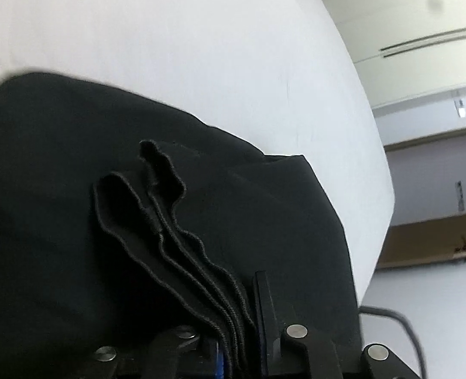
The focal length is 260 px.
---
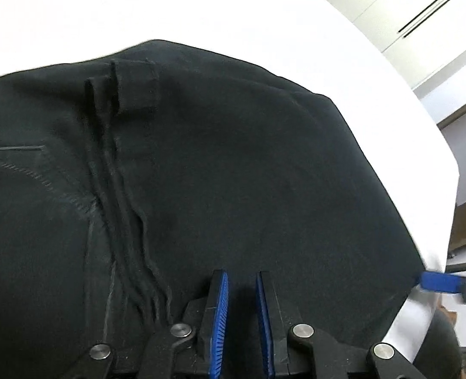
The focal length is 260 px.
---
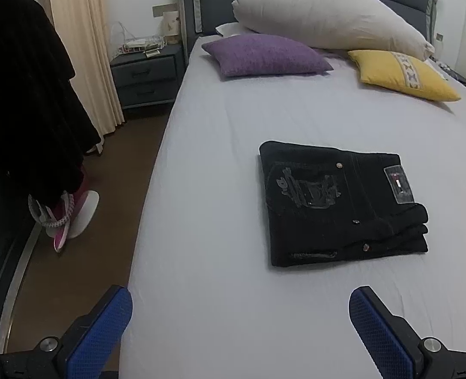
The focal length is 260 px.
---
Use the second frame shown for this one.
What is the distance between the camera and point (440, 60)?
approx. 5.6 ft
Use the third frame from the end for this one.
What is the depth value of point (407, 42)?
approx. 6.1 ft
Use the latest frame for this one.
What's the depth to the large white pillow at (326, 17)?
approx. 3.2 ft
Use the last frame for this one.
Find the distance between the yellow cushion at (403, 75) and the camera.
approx. 2.4 ft
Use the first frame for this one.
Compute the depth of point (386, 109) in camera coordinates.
approx. 7.8 ft
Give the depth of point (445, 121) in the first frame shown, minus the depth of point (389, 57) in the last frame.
4.1 ft
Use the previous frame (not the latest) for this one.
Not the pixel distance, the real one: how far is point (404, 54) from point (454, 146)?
approx. 3.5 ft
